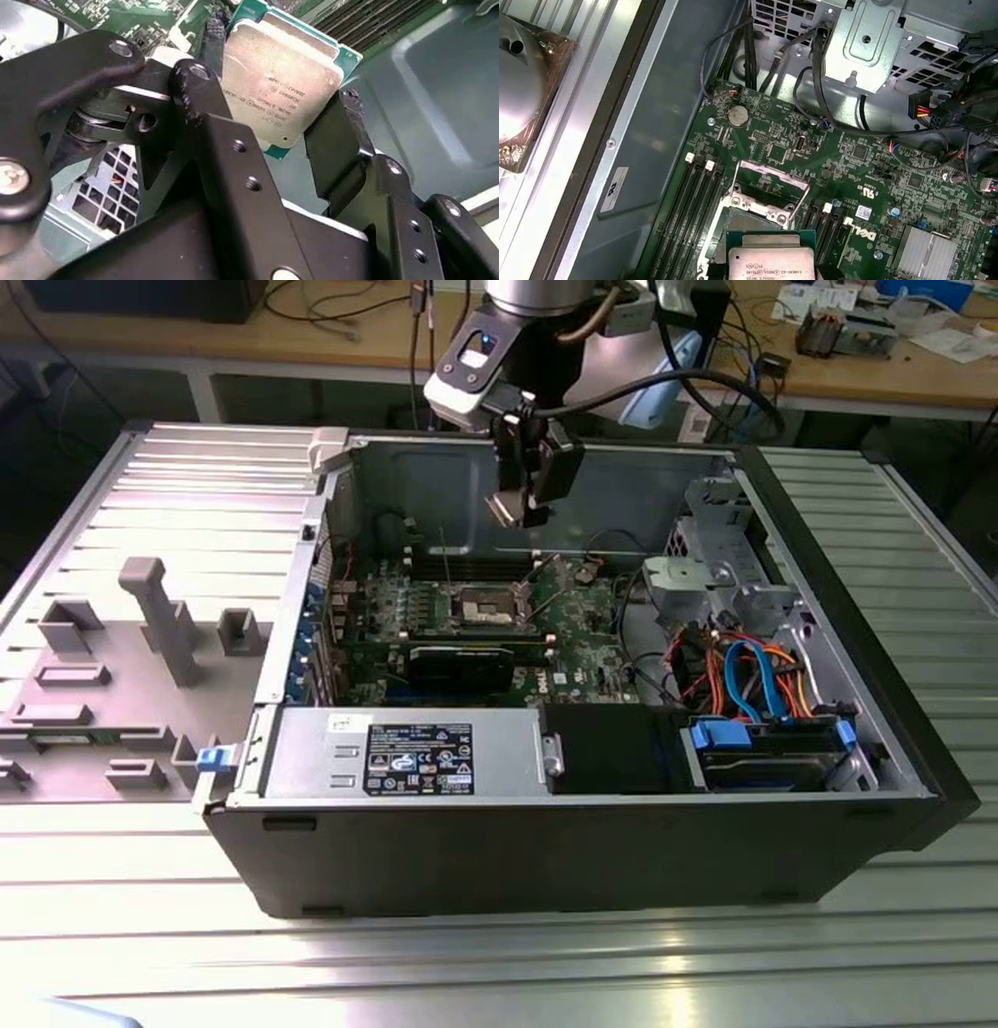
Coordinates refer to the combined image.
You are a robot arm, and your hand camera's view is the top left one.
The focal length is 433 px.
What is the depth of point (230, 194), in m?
0.074
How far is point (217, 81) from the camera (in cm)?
11.4
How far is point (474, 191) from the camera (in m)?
0.188
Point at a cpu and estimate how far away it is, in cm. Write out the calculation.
Position in the image: (279, 90)
Endpoints: (223, 46), (323, 108)
Size in pixels = √((323 - 223)² + (108 - 46)²) = 118 px
Physical size ≈ 4.2 cm
Depth = focal length × physical size / size in pixels = 433 × 4.2 / 118 = 15.4 cm
